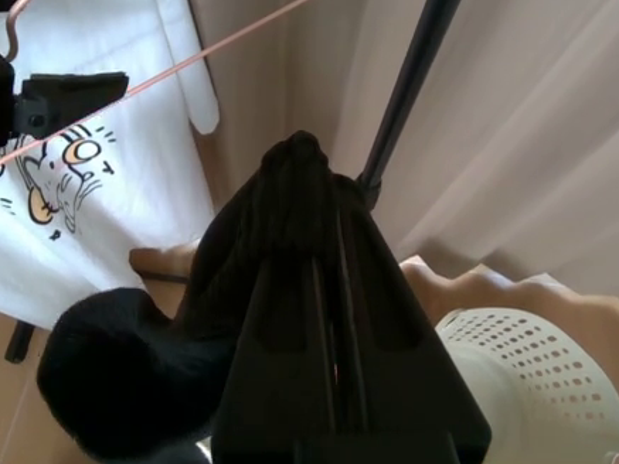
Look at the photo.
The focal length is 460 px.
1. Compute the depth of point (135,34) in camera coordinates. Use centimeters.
about 50.9 cm
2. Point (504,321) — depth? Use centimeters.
about 103.8 cm
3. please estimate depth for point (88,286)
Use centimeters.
about 79.4 cm
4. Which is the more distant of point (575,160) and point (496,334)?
point (496,334)
